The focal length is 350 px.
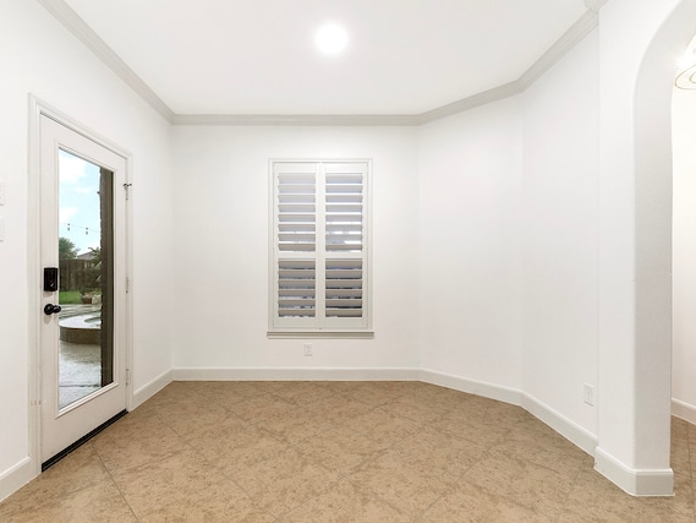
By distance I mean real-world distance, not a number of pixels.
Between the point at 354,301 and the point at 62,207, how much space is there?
2.49 m

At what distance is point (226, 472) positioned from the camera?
77.0 inches

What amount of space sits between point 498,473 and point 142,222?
10.5 ft

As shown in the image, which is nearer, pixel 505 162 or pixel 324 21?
pixel 324 21

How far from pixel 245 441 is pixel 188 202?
2378 mm

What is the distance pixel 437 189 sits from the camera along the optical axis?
11.5 ft

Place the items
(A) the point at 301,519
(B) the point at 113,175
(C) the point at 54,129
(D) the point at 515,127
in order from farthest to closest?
(D) the point at 515,127
(B) the point at 113,175
(C) the point at 54,129
(A) the point at 301,519

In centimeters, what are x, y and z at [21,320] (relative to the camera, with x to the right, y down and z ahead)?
(-172, 31, 176)

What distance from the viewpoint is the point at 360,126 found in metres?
3.59

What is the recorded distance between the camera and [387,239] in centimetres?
361

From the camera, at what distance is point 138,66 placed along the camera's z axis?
2.63 m

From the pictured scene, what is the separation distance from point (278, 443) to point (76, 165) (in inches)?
88.6

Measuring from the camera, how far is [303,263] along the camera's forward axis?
3581mm

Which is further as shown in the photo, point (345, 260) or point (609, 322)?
point (345, 260)

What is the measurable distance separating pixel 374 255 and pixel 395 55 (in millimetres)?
1766

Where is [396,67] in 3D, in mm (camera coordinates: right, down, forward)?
(372, -1500, 2739)

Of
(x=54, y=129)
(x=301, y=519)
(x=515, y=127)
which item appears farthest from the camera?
(x=515, y=127)

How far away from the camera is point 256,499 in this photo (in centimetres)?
174

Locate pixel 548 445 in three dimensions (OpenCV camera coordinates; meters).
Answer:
(1.31, 1.21, 2.37)

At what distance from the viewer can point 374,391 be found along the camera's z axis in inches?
130

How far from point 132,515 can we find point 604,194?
2.94 metres

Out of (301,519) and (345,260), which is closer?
(301,519)

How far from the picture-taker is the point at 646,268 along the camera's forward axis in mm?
1847
